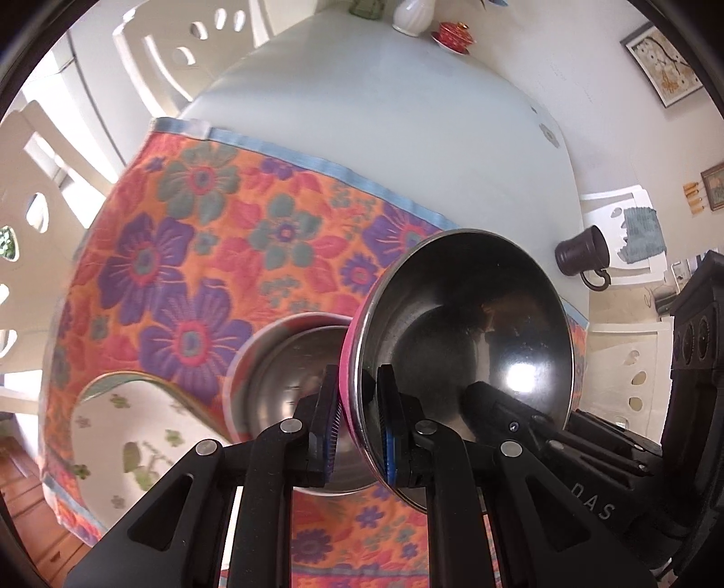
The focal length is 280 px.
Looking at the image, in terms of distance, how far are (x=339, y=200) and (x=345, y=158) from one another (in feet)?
0.213

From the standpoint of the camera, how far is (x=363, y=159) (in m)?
0.311

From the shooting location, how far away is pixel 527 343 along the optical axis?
138mm

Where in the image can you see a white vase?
(414, 15)

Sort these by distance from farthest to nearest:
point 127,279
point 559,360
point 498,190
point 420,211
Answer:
1. point 498,190
2. point 420,211
3. point 127,279
4. point 559,360

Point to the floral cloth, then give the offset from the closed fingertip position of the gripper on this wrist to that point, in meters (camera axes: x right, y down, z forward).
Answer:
(189,254), offset (-0.160, -0.080, 0.096)

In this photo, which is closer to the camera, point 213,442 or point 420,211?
point 213,442

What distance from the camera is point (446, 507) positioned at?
0.048 meters

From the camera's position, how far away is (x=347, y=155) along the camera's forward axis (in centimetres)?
30.5

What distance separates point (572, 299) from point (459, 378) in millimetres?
416

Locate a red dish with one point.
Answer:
[457, 34]

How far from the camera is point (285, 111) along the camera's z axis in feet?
0.971

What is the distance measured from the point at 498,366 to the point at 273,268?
0.669ft

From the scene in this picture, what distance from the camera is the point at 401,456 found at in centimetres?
6.9

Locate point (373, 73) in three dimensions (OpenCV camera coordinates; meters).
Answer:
(0.024, -0.403, 0.367)

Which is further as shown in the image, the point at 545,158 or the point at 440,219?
the point at 545,158

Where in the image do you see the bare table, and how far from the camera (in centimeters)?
(407,118), 35.7 centimeters

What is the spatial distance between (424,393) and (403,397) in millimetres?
51

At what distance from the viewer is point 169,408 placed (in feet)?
0.537

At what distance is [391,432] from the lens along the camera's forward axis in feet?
0.253

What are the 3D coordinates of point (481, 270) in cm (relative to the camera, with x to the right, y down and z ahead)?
(6.4, -1.7, 13.7)

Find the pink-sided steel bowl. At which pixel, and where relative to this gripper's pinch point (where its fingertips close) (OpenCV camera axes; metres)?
(467, 335), offset (0.063, -0.015, 0.022)
